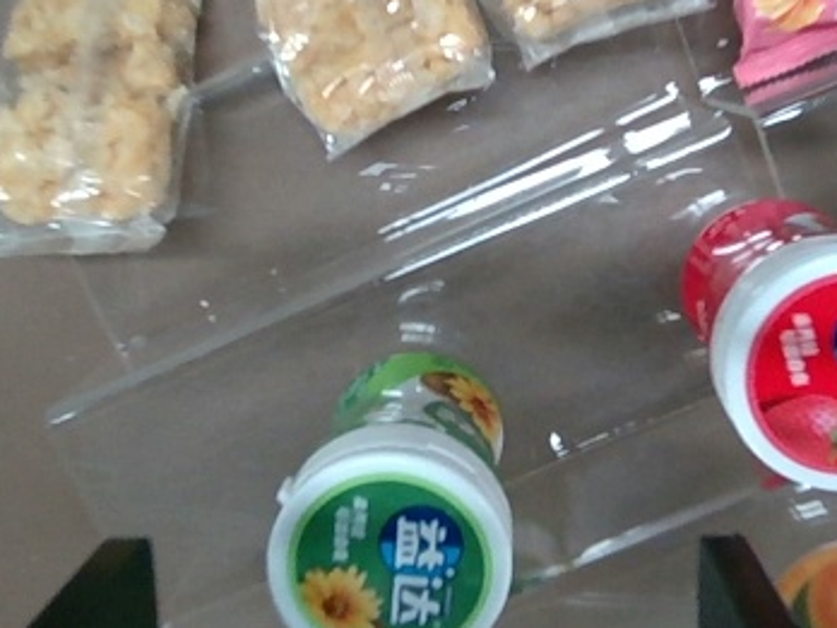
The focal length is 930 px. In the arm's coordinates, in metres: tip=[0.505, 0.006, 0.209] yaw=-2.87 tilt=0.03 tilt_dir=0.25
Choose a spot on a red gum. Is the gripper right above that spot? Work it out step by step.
Red gum: at (826, 347)
Spot straight below the gripper: (487, 292)
Offset right in the picture ~ 0.079 m
Offset up in the picture ~ 0.020 m (measured in the arm's xy plane; from this camera angle, the point appears below the landing spot)
Picture right, in the arm's axes = (cos(yaw), sin(yaw)) = (cos(-2.87), sin(-2.87)) = (-0.963, -0.268)
Picture up, in the arm's axes = (-sin(yaw), cos(yaw)) = (0.268, -0.963)
Move = offset right * picture right + offset up * picture up = 0.079 * (-0.963, -0.268) + 0.020 * (0.268, -0.963) = (-0.071, -0.040) m
Target = tip + move = (0.505, 0.006) + (-0.071, -0.040) = (0.434, -0.034) m
Distance to move = sqrt((-0.071)**2 + (-0.040)**2) = 0.081 m
Lined up (within 0.02 m)? 0.081 >= 0.02, so no
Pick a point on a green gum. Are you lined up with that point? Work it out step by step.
Green gum: at (393, 528)
Spot straight below the gripper: (487, 292)
Offset right in the picture ~ -0.015 m
Offset up in the picture ~ -0.019 m
Picture right, in the arm's axes = (cos(yaw), sin(yaw)) = (cos(-2.87), sin(-2.87)) = (-0.963, -0.268)
Picture up, in the arm's axes = (-sin(yaw), cos(yaw)) = (0.268, -0.963)
Move = offset right * picture right + offset up * picture up = -0.015 * (-0.963, -0.268) + (-0.019) * (0.268, -0.963) = (0.009, 0.022) m
Target = tip + move = (0.505, 0.006) + (0.009, 0.022) = (0.514, 0.028) m
Distance to move = sqrt(0.009**2 + 0.022**2) = 0.024 m
Lined up (within 0.02 m)? 0.024 >= 0.02, so no
